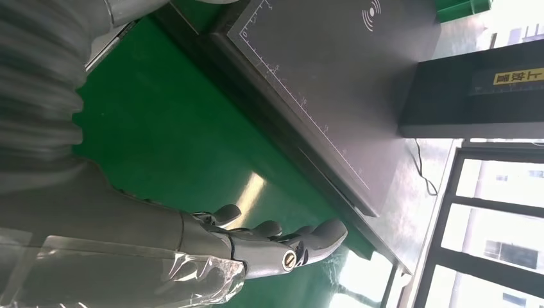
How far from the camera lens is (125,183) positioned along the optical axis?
0.907 ft

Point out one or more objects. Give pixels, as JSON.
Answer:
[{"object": "belt", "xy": [160, 128]}]

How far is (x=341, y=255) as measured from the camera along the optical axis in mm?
547

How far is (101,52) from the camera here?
0.822 ft
